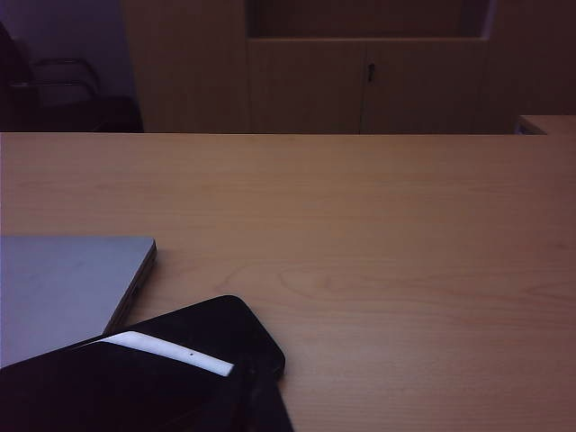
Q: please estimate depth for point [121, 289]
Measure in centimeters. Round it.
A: approximately 32 centimeters
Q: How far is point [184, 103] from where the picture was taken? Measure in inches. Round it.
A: approximately 74 inches
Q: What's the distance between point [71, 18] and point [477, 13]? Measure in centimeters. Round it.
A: approximately 203 centimeters
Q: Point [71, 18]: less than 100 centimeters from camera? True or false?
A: false
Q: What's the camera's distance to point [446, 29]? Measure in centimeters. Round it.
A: approximately 212 centimeters
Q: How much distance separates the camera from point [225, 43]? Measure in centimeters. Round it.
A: approximately 175 centimeters
